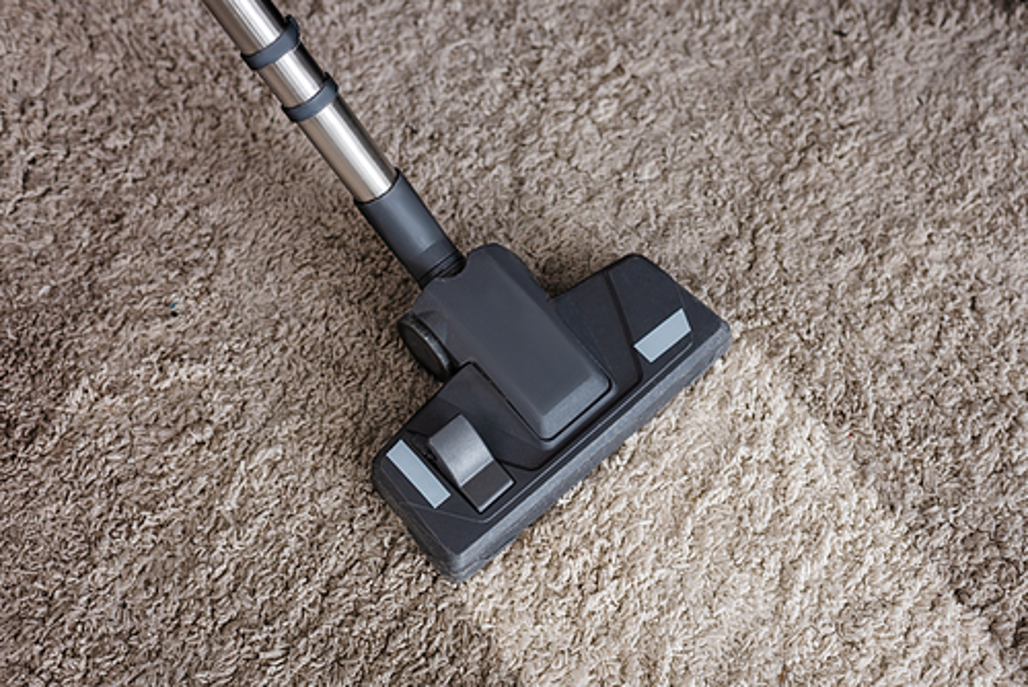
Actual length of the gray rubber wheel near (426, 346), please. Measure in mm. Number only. 57
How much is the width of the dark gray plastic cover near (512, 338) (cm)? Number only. 6.8
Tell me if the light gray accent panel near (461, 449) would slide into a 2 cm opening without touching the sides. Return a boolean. False
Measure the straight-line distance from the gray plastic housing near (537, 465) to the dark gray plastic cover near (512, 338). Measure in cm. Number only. 9.3
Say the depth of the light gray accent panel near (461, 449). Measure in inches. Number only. 27.9
